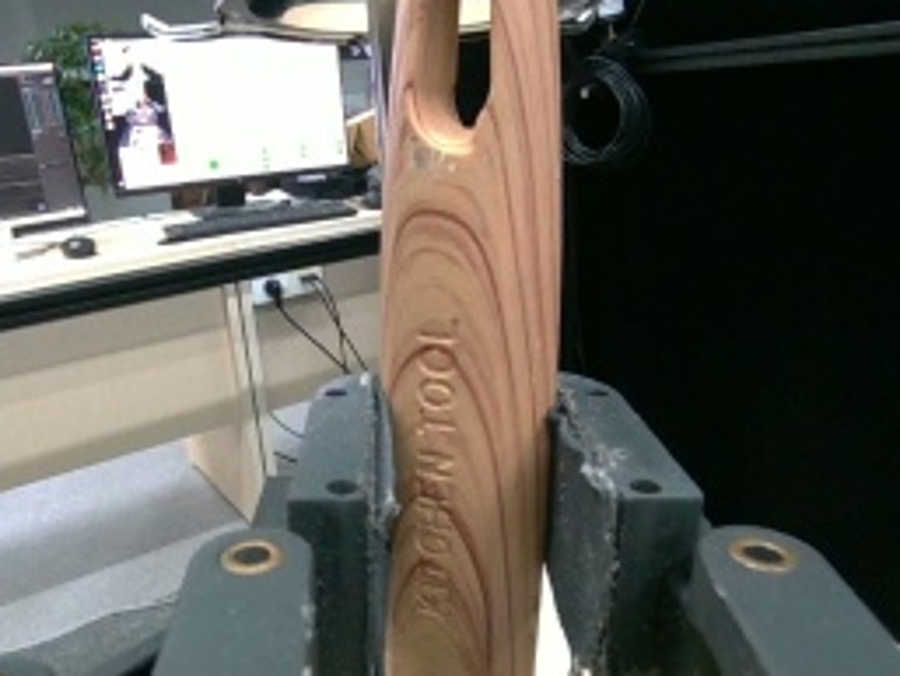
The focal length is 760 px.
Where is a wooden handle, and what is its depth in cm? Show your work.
Location: (467, 180)
Opposite edges: (386, 381), (555, 381)
Apparent span = 555 − 386 = 169 px
Physical span ≈ 2.0 cm
Depth = focal length × physical span / apparent span = 760 × 2.0 / 169 = 9.0 cm
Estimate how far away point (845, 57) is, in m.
1.062
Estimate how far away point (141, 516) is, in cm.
193.9
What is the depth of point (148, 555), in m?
1.781
